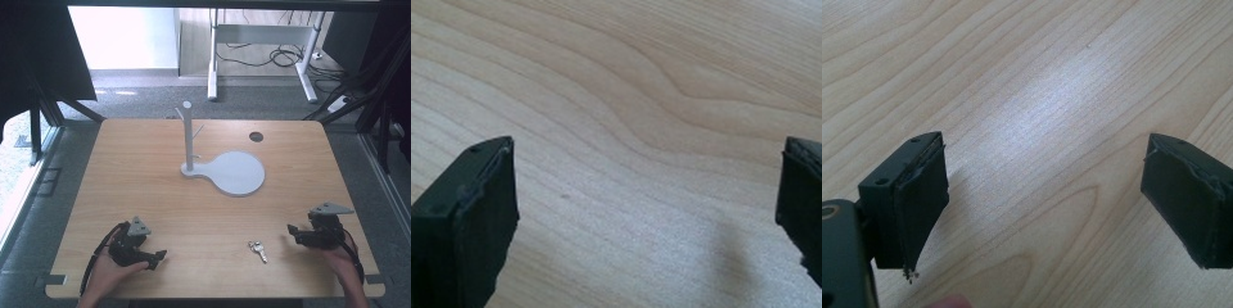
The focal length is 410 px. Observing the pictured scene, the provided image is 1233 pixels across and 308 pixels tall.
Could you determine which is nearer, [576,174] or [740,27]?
[576,174]

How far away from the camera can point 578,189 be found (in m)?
0.133

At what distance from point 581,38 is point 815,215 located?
0.110m

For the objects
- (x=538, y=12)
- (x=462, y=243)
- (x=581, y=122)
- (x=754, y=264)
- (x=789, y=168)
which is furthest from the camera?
(x=538, y=12)

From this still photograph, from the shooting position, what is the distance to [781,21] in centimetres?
16.4

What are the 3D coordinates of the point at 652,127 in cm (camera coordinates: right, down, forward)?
(1.3, -0.9, 14.2)

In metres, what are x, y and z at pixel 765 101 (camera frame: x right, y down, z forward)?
(0.054, -0.019, 0.147)

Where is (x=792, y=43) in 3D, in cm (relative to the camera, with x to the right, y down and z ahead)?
(7.0, -4.4, 15.9)

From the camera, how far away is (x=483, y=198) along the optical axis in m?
0.076

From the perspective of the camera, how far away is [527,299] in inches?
4.66

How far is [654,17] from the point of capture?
0.539 feet

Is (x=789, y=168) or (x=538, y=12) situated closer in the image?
(x=789, y=168)

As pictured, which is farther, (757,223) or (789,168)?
(757,223)

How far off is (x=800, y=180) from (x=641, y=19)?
10.1 centimetres

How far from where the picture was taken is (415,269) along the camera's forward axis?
0.217ft

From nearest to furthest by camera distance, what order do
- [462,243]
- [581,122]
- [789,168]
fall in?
[462,243]
[789,168]
[581,122]

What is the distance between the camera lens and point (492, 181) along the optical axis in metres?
0.081

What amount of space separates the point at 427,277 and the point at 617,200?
7.2cm

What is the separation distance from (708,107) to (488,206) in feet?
0.304

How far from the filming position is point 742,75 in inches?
6.00

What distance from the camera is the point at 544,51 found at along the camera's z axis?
15.7 cm

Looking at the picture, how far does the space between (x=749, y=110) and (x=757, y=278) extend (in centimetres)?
5.8

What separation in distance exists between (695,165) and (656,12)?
0.069 meters
